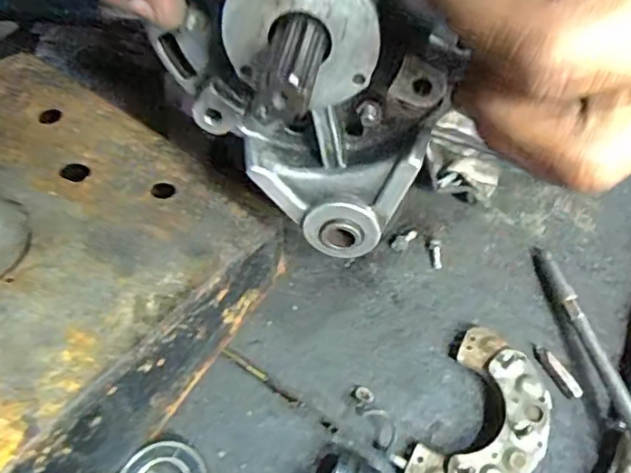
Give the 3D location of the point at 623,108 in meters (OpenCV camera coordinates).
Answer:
(0.070, -0.029, 0.134)

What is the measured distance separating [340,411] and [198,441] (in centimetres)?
7.8

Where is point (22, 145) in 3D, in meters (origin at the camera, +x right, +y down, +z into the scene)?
(-0.141, -0.044, 0.283)

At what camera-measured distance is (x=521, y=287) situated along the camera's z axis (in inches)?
14.02

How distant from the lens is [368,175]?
20.2 centimetres

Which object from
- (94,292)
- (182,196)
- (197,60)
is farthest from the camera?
(182,196)

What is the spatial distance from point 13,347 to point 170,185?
0.104 meters

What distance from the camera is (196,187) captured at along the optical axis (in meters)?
0.286

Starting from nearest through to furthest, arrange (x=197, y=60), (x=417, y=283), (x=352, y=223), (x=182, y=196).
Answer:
(x=197, y=60)
(x=352, y=223)
(x=182, y=196)
(x=417, y=283)

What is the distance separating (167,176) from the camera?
11.32 inches

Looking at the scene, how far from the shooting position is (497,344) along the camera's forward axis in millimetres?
319

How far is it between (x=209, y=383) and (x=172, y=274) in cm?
9.9

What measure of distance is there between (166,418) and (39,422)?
0.116 metres

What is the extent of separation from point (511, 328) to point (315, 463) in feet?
0.449

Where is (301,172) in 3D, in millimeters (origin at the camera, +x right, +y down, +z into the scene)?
(-5, -23, 208)

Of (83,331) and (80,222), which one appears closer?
(83,331)

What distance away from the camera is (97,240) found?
0.838ft

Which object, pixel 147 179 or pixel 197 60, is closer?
pixel 197 60

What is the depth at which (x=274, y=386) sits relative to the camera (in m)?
0.324

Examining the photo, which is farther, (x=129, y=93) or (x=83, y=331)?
(x=129, y=93)

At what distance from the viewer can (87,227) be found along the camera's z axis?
0.846 ft

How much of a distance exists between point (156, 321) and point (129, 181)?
0.082 m

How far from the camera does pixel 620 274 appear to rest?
0.369 meters
